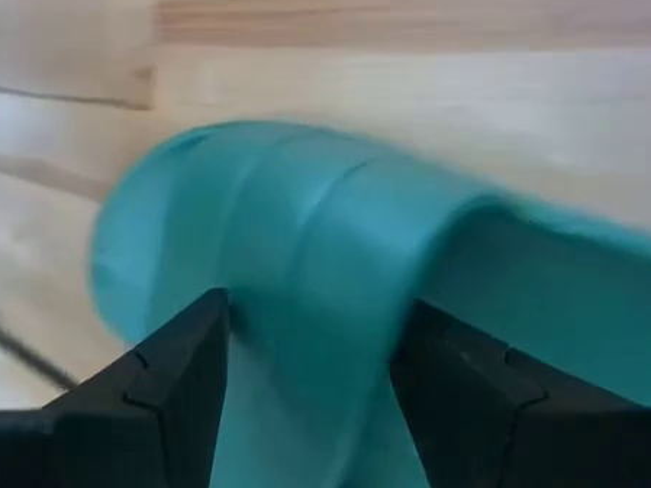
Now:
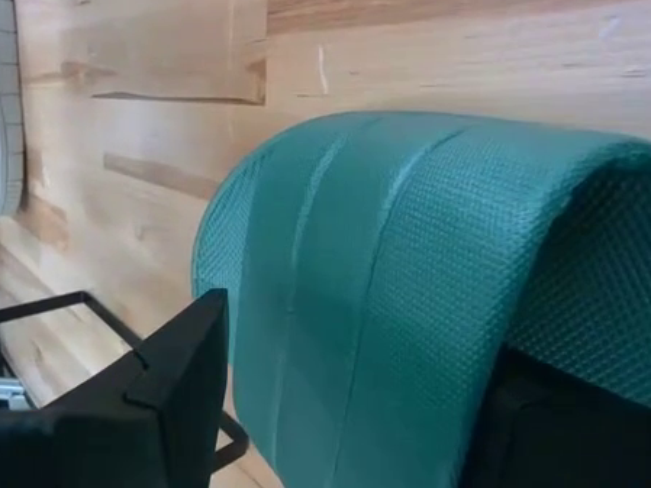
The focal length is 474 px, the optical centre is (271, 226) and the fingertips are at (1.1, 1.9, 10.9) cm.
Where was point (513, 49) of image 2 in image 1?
[386, 81]
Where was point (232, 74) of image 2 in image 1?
[117, 78]
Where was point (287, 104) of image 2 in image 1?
[176, 112]
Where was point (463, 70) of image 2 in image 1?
[341, 94]
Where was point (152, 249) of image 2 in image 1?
[32, 250]
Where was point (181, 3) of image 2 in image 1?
[62, 0]
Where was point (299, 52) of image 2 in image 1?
[189, 64]
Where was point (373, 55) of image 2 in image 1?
[260, 73]
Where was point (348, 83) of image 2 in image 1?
[236, 96]
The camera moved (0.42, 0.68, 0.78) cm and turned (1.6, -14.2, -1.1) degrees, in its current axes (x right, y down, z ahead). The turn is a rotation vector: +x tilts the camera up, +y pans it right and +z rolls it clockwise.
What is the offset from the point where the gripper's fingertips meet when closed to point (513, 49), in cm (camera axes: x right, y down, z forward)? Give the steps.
Same point in image 1: (386, 81)
Lens distortion: small
Without the rotation = (386, 81) rotated by (-1.6, 14.2, 1.1) degrees = (523, 85)
Disparity in y = 85 - 49 = 36 px
Pixels from centre = 85 - 226 = -141 px
Depth = (focal length × move down - pixels from centre × move ahead) / disparity = (474 × 0.68 - (-141) × 0.78) / 36 = (322.32 - (-109.98)) / 36 = 432.3 / 36 = 12.0 cm
Right of the camera = (x - centre x) × depth / focal length = (513 - 271) × 12.0 / 474 = 6.1 cm
Down from the camera = (y - centre y) × depth / focal length = (49 - 226) × 12.0 / 474 = -4.5 cm
Offset = (right, down, depth) - fingertips = (6.1, -4.5, 12.0) - (1.1, 1.9, 10.9) = (5.0, -6.4, 1.1) cm
Between the fingers? no
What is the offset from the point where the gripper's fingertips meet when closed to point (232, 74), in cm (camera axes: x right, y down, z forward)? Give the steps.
Same point in image 1: (117, 78)
Lens distortion: small
Without the rotation = (117, 78) rotated by (-1.6, 14.2, 1.1) degrees = (243, 97)
Disparity in y = 97 - 74 = 23 px
Pixels from centre = 97 - 226 = -129 px
Depth = (focal length × move down - pixels from centre × move ahead) / disparity = (474 × 0.68 - (-129) × 0.78) / 23 = (322.32 - (-100.62)) / 23 = 422.94 / 23 = 18.4 cm
Right of the camera = (x - centre x) × depth / focal length = (232 - 271) × 18.4 / 474 = -1.5 cm
Down from the camera = (y - centre y) × depth / focal length = (74 - 226) × 18.4 / 474 = -5.9 cm
Offset = (right, down, depth) - fingertips = (-1.5, -5.9, 18.4) - (1.1, 1.9, 10.9) = (-2.6, -7.8, 7.5) cm
Between the fingers? no
